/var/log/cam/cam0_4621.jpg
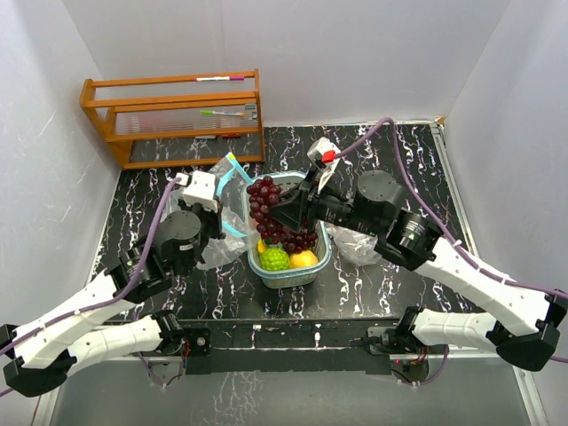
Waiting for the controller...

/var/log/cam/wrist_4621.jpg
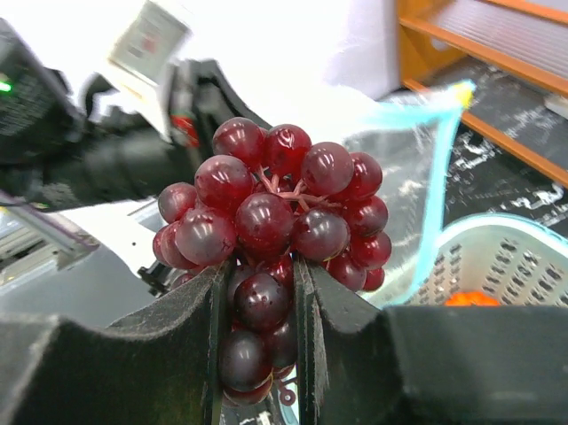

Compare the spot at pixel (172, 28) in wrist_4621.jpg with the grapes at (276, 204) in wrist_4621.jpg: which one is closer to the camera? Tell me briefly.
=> I'd say the grapes at (276, 204) in wrist_4621.jpg.
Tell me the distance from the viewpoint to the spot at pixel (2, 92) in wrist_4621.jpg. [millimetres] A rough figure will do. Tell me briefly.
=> The camera is 160 millimeters from the spot at pixel (2, 92) in wrist_4621.jpg.
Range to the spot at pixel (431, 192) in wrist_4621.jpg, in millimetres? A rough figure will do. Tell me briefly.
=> Somewhere near 239 millimeters.
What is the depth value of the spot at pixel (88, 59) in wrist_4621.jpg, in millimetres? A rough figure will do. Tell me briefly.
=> Maybe 522 millimeters.
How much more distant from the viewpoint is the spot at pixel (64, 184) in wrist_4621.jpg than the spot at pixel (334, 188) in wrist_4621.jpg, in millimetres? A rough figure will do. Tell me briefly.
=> Just about 96 millimeters.
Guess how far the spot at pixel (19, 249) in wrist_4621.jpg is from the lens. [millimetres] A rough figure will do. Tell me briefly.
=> The depth is 843 millimeters.
